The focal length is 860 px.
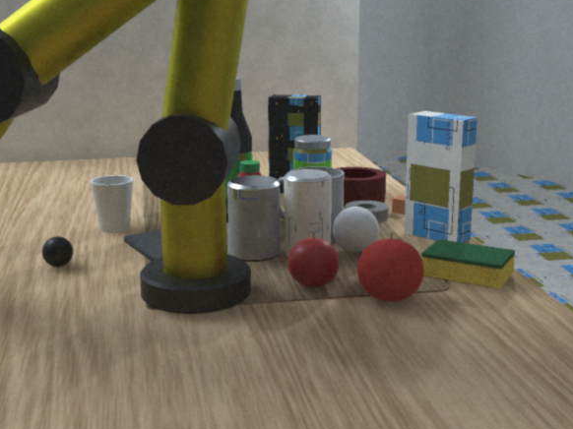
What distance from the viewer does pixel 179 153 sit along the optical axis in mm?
981

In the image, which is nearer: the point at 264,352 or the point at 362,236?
the point at 264,352

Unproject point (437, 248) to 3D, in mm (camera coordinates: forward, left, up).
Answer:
(1158, -204, -46)

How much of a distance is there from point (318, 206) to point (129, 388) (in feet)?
1.41

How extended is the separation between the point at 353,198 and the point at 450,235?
245 millimetres

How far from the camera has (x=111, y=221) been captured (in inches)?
53.10

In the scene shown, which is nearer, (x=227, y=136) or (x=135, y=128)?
(x=227, y=136)

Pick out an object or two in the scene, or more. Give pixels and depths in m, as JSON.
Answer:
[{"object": "ball", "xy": [57, 251], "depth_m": 1.177}, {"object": "box", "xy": [440, 175], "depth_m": 1.278}, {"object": "cup", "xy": [112, 202], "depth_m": 1.336}, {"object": "sponge", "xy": [469, 263], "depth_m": 1.111}]

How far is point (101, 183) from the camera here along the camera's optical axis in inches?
54.31

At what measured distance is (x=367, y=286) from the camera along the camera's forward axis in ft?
3.42

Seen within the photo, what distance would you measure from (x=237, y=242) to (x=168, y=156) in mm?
256

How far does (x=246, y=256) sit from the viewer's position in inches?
47.47

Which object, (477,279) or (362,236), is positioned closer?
(477,279)

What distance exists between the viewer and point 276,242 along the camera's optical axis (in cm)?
121.7

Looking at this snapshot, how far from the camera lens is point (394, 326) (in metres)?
0.99

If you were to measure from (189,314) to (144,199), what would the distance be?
0.56m

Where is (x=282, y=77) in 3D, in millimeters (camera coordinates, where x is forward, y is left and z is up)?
(1936, 10, 310)

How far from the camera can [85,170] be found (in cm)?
179.2
